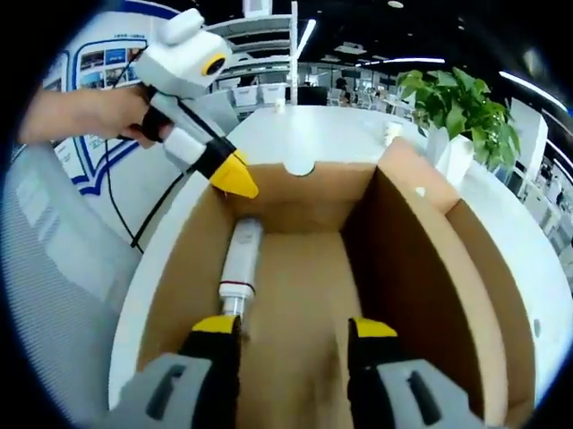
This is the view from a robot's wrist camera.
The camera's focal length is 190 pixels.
[request] Which is closer: pixel (305, 100), pixel (220, 174)?
A. pixel (305, 100)
B. pixel (220, 174)
[reply] B
[request] What's the distance between the white tube at (239, 259) and pixel (305, 100)?
A. 160.7 inches
B. 101.4 inches
C. 254.8 inches
[reply] B
[request] closer one? the white tube at (239, 259) / pixel (347, 98)
A. pixel (347, 98)
B. the white tube at (239, 259)
[reply] B
[request] Looking at this photo, what's the depth of pixel (235, 263)?
A. 6.3 inches
B. 2.9 inches
C. 13.6 inches
D. 1.3 inches
[reply] A
[request] distance pixel (423, 326) and pixel (385, 88)
A. 274.1 inches
B. 131.6 inches
C. 570.9 inches
D. 1189.1 inches
[reply] A
[request] How far is pixel (347, 98) to pixel (299, 90)?
A. 137.9 inches
B. 202.6 inches
C. 93.9 inches
[reply] A
[request] Give an estimate of the distance between pixel (235, 263) and pixel (220, 174).
A. 1.5 inches
B. 3.1 inches
C. 6.5 inches
D. 0.7 inches
[reply] B
